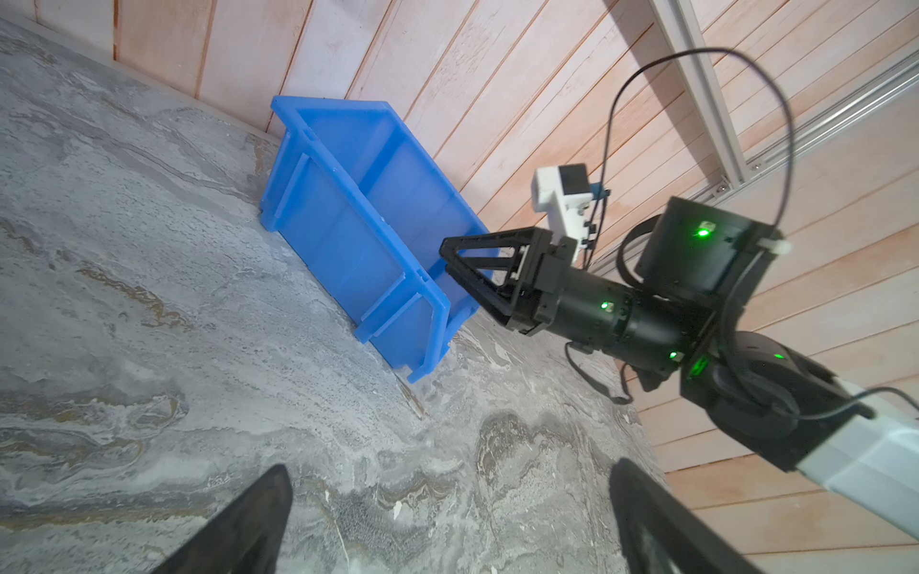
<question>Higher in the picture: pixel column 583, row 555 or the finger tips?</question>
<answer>the finger tips</answer>
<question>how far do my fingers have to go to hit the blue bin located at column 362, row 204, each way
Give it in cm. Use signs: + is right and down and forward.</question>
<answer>-6.6, -3.4, 19.3</answer>
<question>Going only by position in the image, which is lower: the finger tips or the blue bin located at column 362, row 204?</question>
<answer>the finger tips</answer>
